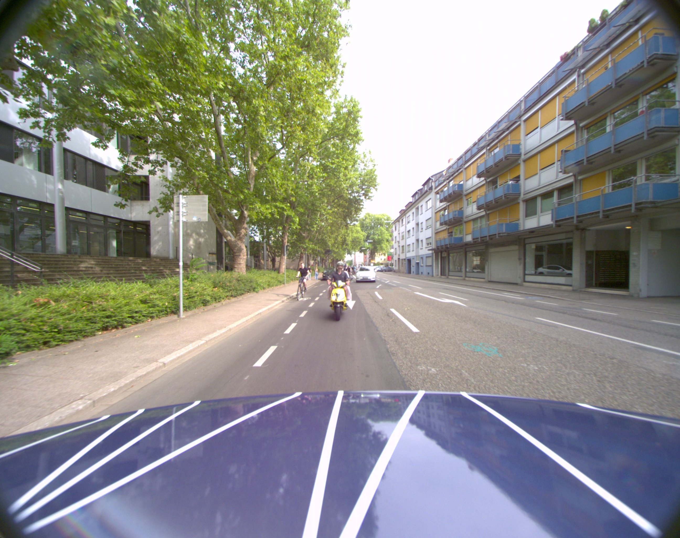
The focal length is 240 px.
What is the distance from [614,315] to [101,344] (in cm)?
1413

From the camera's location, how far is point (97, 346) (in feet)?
15.5

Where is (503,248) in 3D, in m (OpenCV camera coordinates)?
(12.87, -1.84, 18.91)

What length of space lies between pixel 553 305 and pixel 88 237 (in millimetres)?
27697

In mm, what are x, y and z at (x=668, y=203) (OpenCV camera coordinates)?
(11785, -2463, 8608)

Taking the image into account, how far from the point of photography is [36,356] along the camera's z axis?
3.89 m

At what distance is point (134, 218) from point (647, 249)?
3196 cm

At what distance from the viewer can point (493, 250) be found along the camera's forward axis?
2032cm

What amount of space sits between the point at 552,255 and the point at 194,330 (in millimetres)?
26578

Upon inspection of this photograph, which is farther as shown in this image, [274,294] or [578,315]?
[274,294]

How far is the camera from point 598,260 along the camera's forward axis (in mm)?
12617

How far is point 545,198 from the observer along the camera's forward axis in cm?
1537

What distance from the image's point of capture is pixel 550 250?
812 inches

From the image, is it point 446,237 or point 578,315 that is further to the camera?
point 446,237

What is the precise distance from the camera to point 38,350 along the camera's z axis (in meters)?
3.84

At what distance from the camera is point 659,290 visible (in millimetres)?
10279

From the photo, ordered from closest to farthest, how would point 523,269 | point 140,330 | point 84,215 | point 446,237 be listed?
point 140,330
point 523,269
point 84,215
point 446,237

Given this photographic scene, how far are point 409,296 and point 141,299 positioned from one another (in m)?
10.9

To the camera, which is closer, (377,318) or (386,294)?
(377,318)

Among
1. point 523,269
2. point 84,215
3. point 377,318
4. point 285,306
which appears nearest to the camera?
point 377,318

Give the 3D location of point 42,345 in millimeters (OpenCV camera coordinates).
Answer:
(-4876, 1203, 3895)

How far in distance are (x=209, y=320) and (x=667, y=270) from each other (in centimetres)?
1833

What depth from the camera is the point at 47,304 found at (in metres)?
4.72
